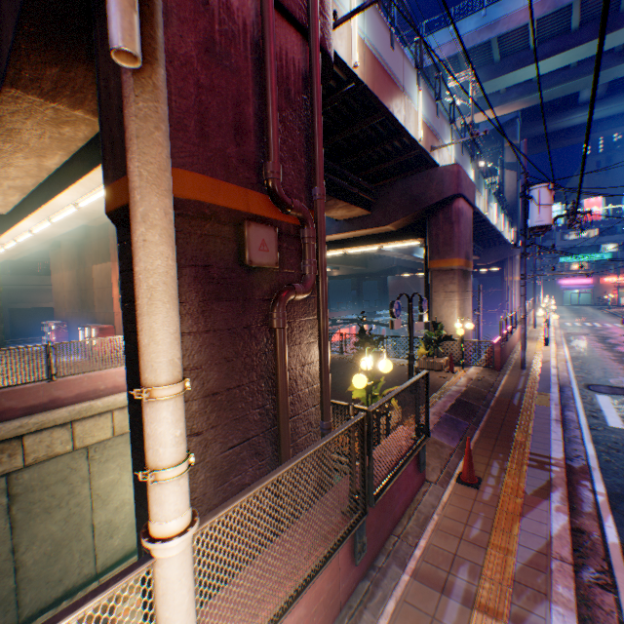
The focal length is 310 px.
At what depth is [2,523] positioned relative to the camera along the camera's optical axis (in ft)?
29.4

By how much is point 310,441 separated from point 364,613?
2.39 meters

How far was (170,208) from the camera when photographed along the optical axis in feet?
5.31

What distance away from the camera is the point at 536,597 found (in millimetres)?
3660

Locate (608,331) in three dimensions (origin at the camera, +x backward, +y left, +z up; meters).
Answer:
(-26.23, -24.96, -1.60)

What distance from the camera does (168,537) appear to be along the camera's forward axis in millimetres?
1620

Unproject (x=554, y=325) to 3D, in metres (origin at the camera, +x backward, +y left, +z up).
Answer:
(-31.38, -24.36, -1.32)

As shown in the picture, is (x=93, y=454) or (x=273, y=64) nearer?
(x=273, y=64)

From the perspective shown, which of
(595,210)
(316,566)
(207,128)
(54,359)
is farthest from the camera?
(595,210)

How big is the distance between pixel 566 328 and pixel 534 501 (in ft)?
102

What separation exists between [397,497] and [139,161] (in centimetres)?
535

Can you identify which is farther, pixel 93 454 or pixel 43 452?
pixel 93 454

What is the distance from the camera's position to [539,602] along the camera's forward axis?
360 cm

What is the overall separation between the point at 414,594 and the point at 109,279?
2090 cm

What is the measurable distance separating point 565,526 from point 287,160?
277 inches

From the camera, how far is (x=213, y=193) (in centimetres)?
384

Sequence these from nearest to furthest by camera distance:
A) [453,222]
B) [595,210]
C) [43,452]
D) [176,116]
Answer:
[176,116], [43,452], [453,222], [595,210]

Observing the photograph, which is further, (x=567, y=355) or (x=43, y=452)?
(x=567, y=355)

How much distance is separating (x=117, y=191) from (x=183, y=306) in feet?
5.58

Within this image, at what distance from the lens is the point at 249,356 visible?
173 inches

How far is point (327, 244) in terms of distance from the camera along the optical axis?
65.1 ft

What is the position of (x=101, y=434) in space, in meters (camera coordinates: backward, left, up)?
(-10.90, 7.34, -4.27)

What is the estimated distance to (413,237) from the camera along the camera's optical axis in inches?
650
